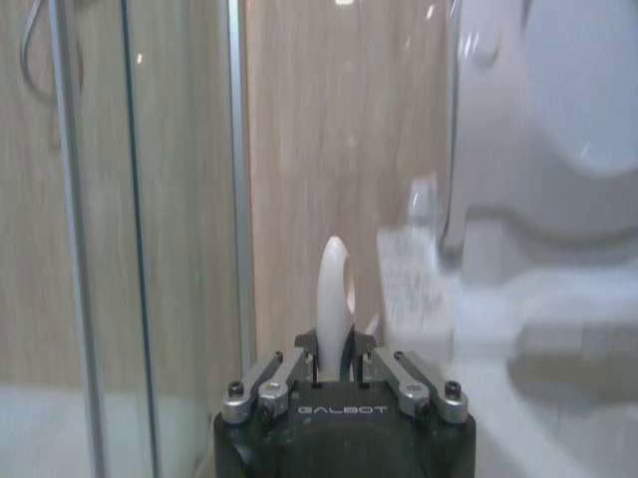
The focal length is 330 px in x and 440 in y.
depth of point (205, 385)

68.7 cm

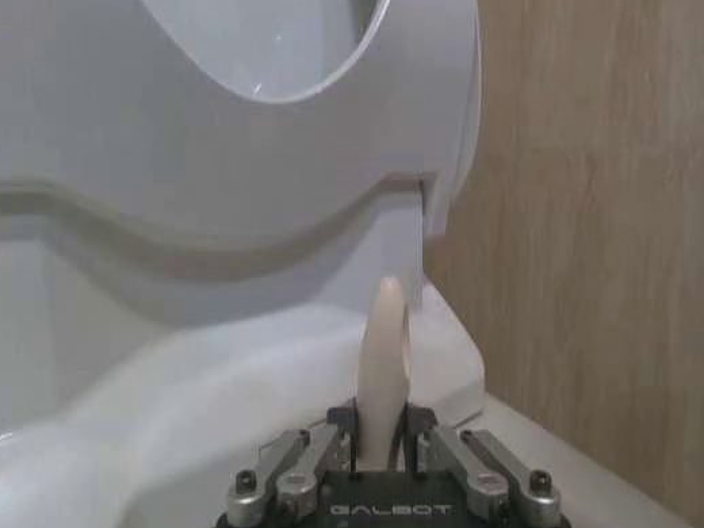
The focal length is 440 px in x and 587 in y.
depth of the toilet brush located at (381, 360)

18.4 cm

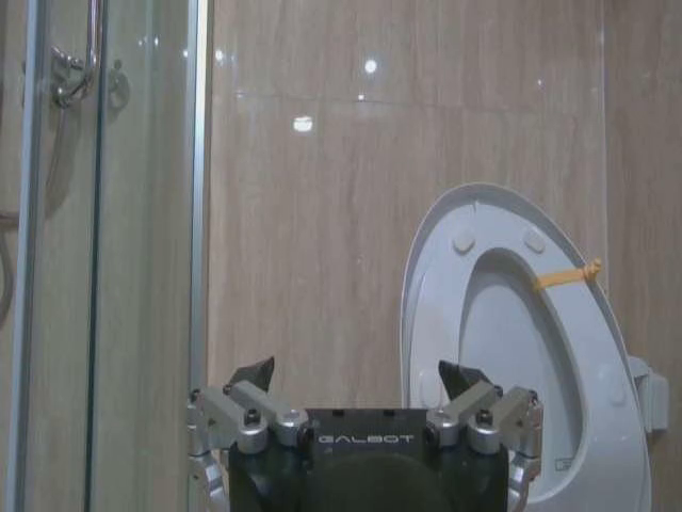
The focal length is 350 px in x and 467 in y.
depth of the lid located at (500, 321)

60.7 cm

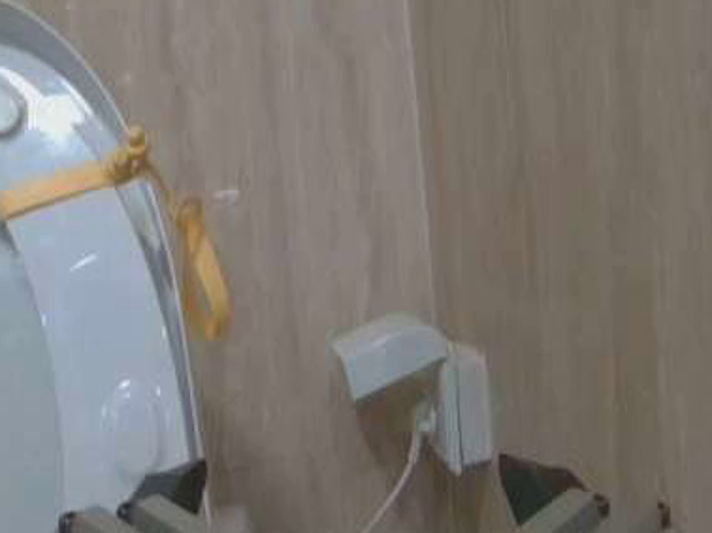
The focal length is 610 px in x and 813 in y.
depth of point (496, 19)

57.0 cm

